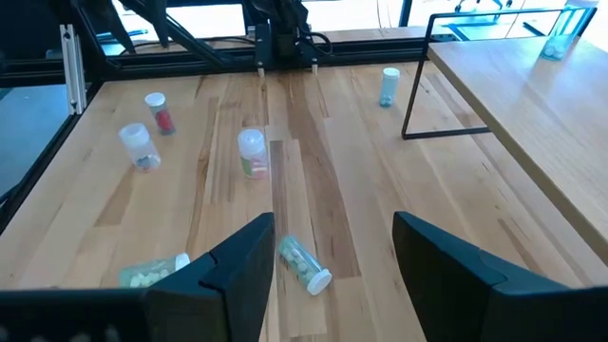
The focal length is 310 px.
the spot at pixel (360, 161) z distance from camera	17 in
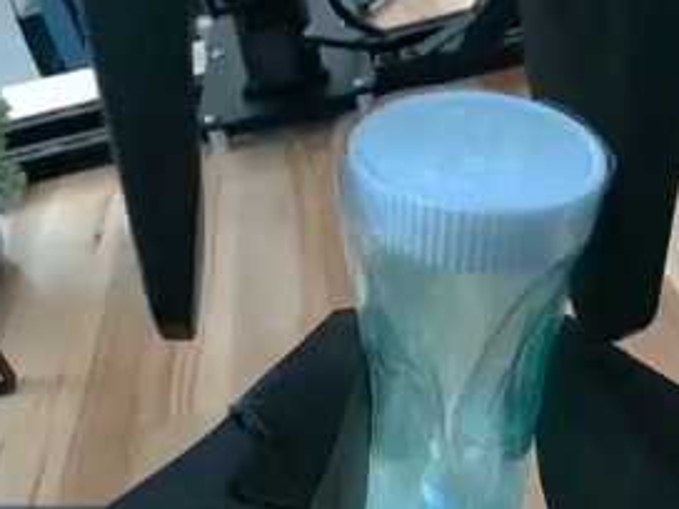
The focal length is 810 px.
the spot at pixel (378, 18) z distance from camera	24 in
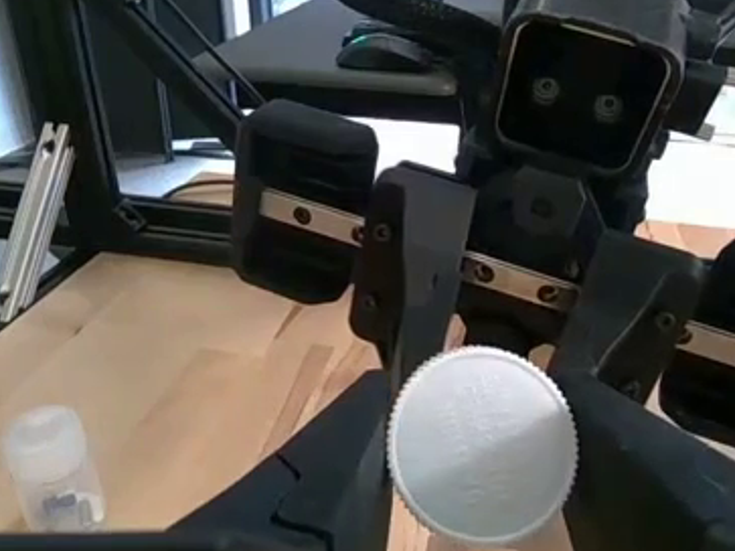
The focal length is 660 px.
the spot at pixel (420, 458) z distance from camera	3 in
